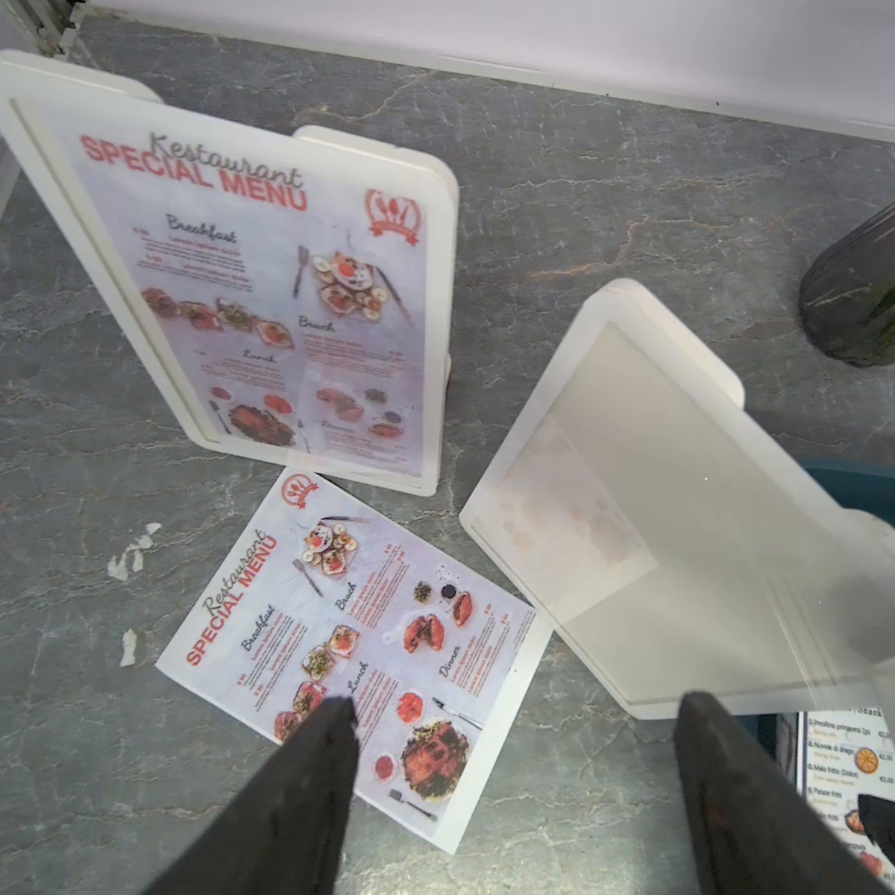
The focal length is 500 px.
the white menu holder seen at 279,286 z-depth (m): 0.22
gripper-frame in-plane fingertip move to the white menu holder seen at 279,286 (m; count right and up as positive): (-0.10, 0.05)
